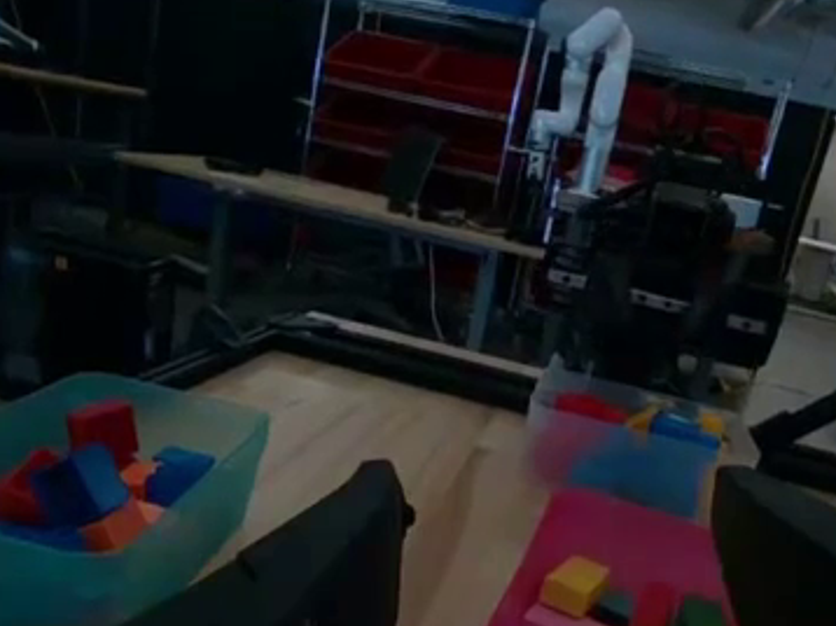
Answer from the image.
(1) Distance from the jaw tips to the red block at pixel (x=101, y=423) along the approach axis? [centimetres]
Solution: Roughly 29.6 centimetres ahead of the tips.
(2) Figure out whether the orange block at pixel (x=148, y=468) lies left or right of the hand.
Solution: That's left.
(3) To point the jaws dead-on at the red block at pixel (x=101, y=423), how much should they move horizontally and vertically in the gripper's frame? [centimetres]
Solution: Go 24.0 centimetres left and 11.8 centimetres down.
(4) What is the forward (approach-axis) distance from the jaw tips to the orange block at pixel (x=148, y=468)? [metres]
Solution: It's 0.291 metres.
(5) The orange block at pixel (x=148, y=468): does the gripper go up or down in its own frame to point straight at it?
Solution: Move the gripper down.
